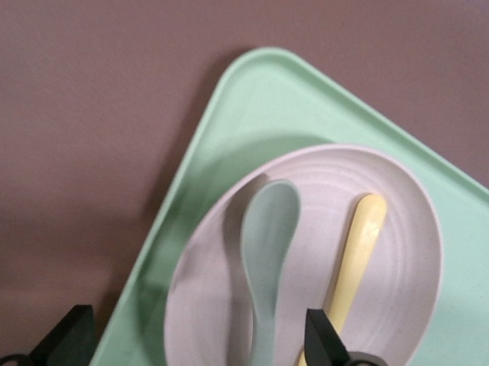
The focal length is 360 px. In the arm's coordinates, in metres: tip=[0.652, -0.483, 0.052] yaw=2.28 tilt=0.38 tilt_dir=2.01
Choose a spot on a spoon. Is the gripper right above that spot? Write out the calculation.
Spoon: pixel (271, 214)
Spot straight below the gripper: (179, 293)
Offset right in the image: about 0.054 m
Offset up in the image: about 0.040 m
Image right, in the arm's axes = (cos(yaw), sin(yaw)) = (cos(2.28), sin(2.28)) = (-0.651, 0.759)
Image up, in the arm's axes = (-sin(yaw), cos(yaw)) = (-0.759, -0.651)
Move = offset right * image right + offset up * image up = 0.054 * (-0.651, 0.759) + 0.040 * (-0.759, -0.651) = (-0.066, 0.015) m
Target = tip + move = (0.652, -0.483) + (-0.066, 0.015) = (0.586, -0.468) m
Distance to move = sqrt((-0.066)^2 + 0.015^2) = 0.068 m
Lined up (within 0.02 m)? 0.068 >= 0.02, so no
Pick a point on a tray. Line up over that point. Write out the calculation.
Tray: pixel (273, 106)
Spot straight below the gripper: (179, 293)
Offset right in the image: about 0.065 m
Offset up in the image: about 0.102 m
Image right, in the arm's axes = (cos(yaw), sin(yaw)) = (cos(2.28), sin(2.28)) = (-0.651, 0.759)
Image up, in the arm's axes = (-sin(yaw), cos(yaw)) = (-0.759, -0.651)
Move = offset right * image right + offset up * image up = 0.065 * (-0.651, 0.759) + 0.102 * (-0.759, -0.651) = (-0.120, -0.017) m
Target = tip + move = (0.652, -0.483) + (-0.120, -0.017) = (0.532, -0.500) m
Distance to move = sqrt((-0.120)^2 + (-0.017)^2) = 0.121 m
Lined up already (within 0.02 m)? 0.121 >= 0.02, so no
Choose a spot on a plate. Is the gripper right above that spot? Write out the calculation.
Plate: pixel (207, 319)
Spot straight below the gripper: (179, 293)
Offset right in the image: about 0.018 m
Offset up in the image: about -0.022 m
Image right, in the arm's axes = (cos(yaw), sin(yaw)) = (cos(2.28), sin(2.28)) = (-0.651, 0.759)
Image up, in the arm's axes = (-sin(yaw), cos(yaw)) = (-0.759, -0.651)
Move = offset right * image right + offset up * image up = 0.018 * (-0.651, 0.759) + (-0.022) * (-0.759, -0.651) = (0.005, 0.028) m
Target = tip + move = (0.652, -0.483) + (0.005, 0.028) = (0.657, -0.455) m
Distance to move = sqrt(0.005^2 + 0.028^2) = 0.028 m
Lined up (within 0.02 m)? 0.028 >= 0.02, so no
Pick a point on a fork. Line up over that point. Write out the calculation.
Fork: pixel (370, 212)
Spot straight below the gripper: (179, 293)
Offset right in the image: about 0.128 m
Offset up in the image: about 0.035 m
Image right, in the arm's axes = (cos(yaw), sin(yaw)) = (cos(2.28), sin(2.28)) = (-0.651, 0.759)
Image up, in the arm's axes = (-sin(yaw), cos(yaw)) = (-0.759, -0.651)
Move = offset right * image right + offset up * image up = 0.128 * (-0.651, 0.759) + 0.035 * (-0.759, -0.651) = (-0.110, 0.074) m
Target = tip + move = (0.652, -0.483) + (-0.110, 0.074) = (0.542, -0.409) m
Distance to move = sqrt((-0.110)^2 + 0.074^2) = 0.133 m
Lined up already (within 0.02 m)? 0.133 >= 0.02, so no
